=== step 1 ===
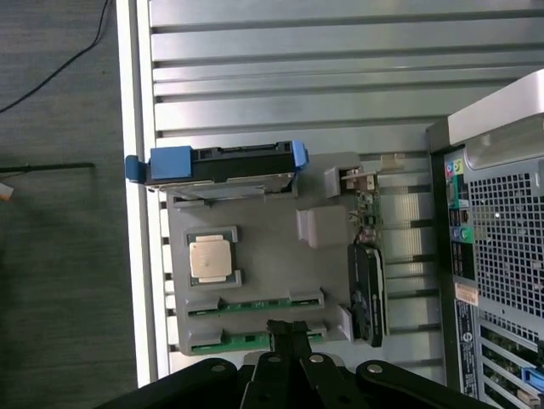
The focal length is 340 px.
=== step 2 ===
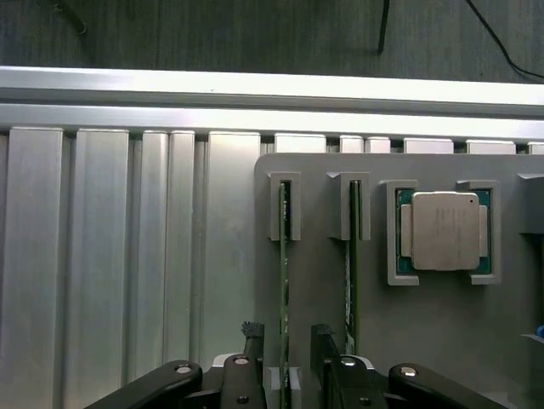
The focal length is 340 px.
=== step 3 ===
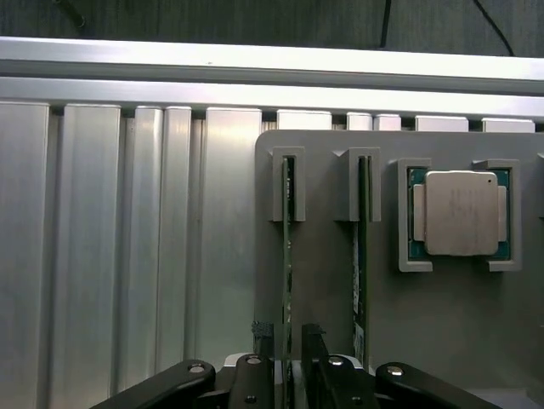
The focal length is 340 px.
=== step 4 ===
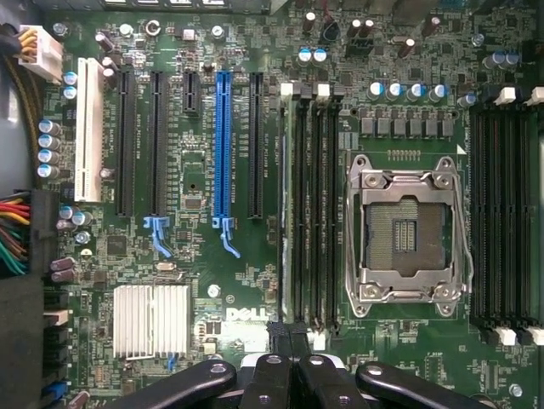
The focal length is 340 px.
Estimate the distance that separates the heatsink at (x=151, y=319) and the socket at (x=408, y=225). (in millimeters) 171 mm.
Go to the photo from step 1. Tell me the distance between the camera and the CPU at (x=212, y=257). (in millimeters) 354 mm.
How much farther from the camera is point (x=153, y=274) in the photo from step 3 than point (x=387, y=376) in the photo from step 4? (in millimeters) 94 mm.
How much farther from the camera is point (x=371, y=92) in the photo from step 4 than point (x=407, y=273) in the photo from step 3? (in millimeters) 32 mm.
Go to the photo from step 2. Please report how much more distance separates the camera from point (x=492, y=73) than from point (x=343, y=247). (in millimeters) 907 mm.
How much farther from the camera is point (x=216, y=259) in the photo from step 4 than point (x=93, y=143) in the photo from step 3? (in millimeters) 30 mm.
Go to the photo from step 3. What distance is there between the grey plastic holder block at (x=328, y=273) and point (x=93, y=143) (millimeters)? 147 mm.
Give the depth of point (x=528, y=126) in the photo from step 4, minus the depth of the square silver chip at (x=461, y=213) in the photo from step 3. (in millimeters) 50 mm.
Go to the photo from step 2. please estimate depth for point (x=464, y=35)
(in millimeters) 1103 mm.
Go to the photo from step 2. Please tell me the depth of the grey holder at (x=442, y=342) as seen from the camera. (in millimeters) 195 mm.
